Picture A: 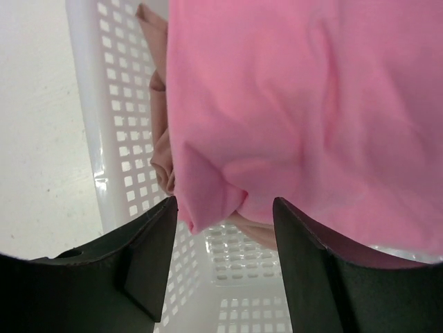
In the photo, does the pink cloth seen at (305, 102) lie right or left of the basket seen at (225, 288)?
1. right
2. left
1.

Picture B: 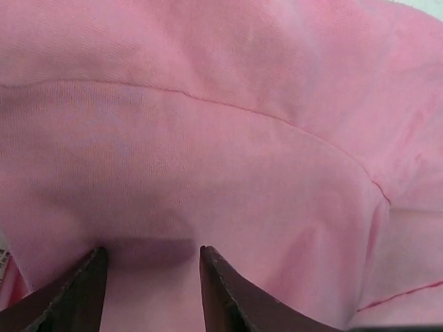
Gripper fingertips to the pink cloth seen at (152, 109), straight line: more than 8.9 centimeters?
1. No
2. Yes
1.

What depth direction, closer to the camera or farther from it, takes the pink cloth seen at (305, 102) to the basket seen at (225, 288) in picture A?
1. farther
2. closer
1.

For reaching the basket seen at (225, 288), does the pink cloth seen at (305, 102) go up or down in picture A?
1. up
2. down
2.

